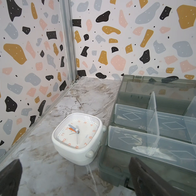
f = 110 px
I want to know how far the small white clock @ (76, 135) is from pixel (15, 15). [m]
About 0.306 meters.
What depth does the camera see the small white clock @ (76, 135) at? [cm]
About 21.0 centimeters.
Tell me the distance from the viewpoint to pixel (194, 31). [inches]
About 15.2 inches.
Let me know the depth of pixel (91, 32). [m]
About 0.441 meters.
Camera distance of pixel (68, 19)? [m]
About 0.414 meters.
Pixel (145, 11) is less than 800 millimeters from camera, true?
Yes.
